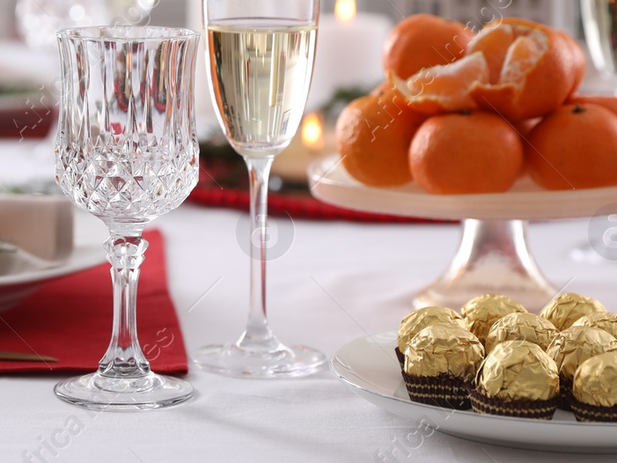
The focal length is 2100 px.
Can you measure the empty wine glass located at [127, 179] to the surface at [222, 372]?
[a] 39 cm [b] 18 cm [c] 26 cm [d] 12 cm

[d]

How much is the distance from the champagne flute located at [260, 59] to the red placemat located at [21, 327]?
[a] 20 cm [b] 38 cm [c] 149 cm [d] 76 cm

[a]

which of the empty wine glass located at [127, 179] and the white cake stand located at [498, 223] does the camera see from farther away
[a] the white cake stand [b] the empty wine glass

[a]

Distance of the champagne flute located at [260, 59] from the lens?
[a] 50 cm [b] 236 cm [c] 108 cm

[c]

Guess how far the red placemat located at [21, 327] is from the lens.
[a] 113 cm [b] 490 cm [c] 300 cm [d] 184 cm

[a]

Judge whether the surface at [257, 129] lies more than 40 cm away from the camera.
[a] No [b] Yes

[b]

